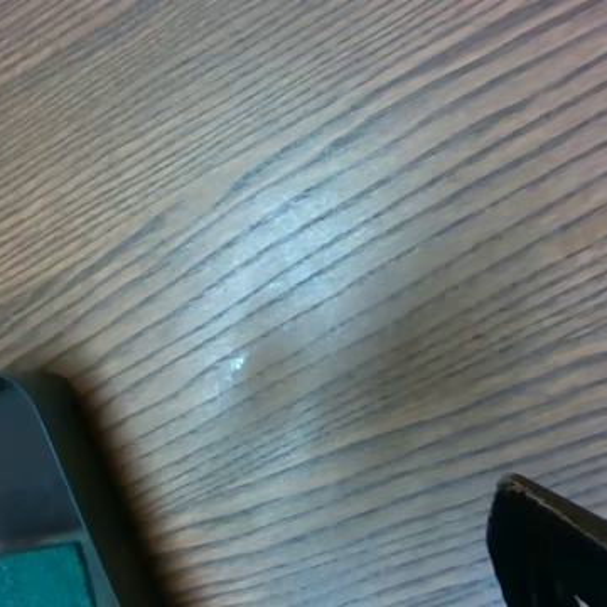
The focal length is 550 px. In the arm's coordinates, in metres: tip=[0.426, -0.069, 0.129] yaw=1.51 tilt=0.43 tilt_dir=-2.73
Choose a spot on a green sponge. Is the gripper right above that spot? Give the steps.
Green sponge: pixel (29, 579)
Where the gripper would land: (292, 373)
Gap right in the image ≈ -0.115 m
Gap up in the image ≈ -0.098 m
Image right, in the arm's axes = (cos(yaw), sin(yaw)) = (cos(1.51), sin(1.51)) = (0.061, 0.998)
Image up, in the arm's axes = (-sin(yaw), cos(yaw)) = (-0.998, 0.061)
Move = gap right · image right + gap up · image up = -0.115 · (0.061, 0.998) + (-0.098) · (-0.998, 0.061) = (0.091, -0.121) m
Goal = tip + move = (0.426, -0.069) + (0.091, -0.121) = (0.517, -0.190) m
Distance to move = √(0.091² + (-0.121)²) = 0.151 m
Lined up (within 0.02 m)? 0.151 ≥ 0.02, so no
